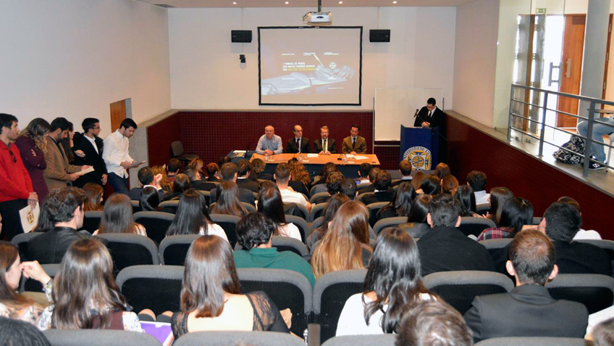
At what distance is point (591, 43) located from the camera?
729cm

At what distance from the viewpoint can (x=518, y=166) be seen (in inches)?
281

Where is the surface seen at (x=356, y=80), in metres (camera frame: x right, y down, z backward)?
(1.04, -1.93, -11.20)

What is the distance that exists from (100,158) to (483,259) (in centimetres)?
563

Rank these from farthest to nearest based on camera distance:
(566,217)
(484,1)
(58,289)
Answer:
(484,1) > (566,217) > (58,289)

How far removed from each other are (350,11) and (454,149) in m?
3.49

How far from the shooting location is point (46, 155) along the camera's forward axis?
19.4ft

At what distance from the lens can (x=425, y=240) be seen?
322cm

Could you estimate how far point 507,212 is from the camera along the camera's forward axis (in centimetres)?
402

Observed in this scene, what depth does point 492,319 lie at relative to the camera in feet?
7.33

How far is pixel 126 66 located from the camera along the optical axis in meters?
8.82

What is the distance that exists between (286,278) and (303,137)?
831 centimetres

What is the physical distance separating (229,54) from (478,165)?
555 cm

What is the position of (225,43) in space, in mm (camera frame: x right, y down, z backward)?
(-1703, -2710, -11133)

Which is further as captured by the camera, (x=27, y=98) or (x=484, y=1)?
(x=484, y=1)

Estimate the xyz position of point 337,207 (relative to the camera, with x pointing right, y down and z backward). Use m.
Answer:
(0.23, 0.26, -4.05)

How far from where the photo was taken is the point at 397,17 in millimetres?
10875

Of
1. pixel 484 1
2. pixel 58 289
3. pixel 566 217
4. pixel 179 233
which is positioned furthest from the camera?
pixel 484 1

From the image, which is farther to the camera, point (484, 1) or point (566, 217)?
point (484, 1)

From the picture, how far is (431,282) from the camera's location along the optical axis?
2641mm

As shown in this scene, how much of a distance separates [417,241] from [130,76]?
7.07 m

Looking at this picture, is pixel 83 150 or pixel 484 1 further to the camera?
pixel 484 1

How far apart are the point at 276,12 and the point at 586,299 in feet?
30.7
